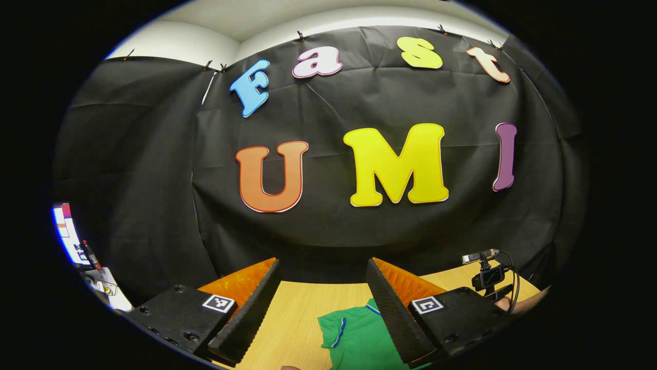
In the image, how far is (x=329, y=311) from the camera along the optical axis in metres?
0.332

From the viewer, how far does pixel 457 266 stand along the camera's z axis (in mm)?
379
